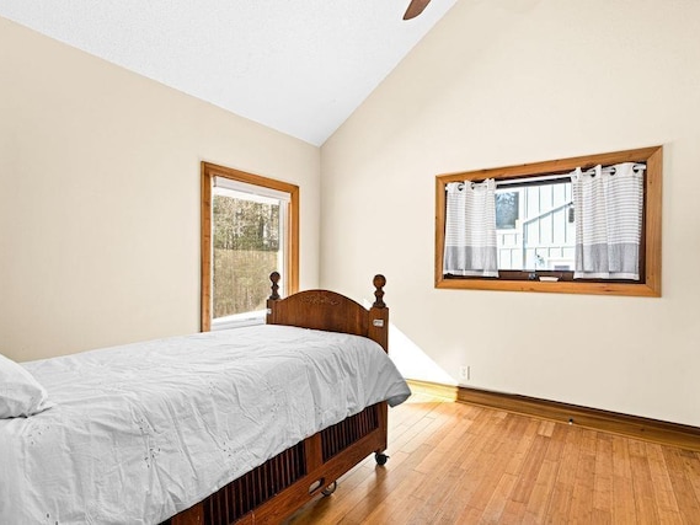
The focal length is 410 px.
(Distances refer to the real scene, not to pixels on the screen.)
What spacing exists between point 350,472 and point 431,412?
3.90 ft

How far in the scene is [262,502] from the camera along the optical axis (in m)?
1.68

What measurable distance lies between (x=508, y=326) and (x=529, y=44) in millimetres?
2285

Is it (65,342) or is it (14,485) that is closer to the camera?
(14,485)

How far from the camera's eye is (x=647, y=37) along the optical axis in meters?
2.80

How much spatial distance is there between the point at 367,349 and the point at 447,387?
1.70 metres

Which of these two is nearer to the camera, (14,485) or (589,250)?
(14,485)

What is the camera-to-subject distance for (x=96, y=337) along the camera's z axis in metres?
2.67

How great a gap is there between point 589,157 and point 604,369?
61.8 inches

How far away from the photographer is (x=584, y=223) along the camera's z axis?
120 inches

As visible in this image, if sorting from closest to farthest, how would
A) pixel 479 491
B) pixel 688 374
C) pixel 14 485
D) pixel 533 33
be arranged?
pixel 14 485 < pixel 479 491 < pixel 688 374 < pixel 533 33

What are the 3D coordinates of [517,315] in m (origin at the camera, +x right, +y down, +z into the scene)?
(1.37, 0.43, 3.32)

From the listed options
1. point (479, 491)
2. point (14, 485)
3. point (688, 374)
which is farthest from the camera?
point (688, 374)

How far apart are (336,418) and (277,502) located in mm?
427

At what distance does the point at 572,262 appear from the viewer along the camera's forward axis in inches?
125

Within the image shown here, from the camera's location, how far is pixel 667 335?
2.74m

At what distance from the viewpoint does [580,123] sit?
10.0 feet

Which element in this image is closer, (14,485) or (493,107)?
(14,485)

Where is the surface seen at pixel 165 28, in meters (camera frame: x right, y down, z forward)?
(-1.16, -1.48, 2.67)

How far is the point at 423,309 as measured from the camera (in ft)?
12.5

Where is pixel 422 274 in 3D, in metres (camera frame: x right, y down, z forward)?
(0.68, 0.12, 3.82)

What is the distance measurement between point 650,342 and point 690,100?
5.43 feet

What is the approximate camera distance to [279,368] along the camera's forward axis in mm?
1787
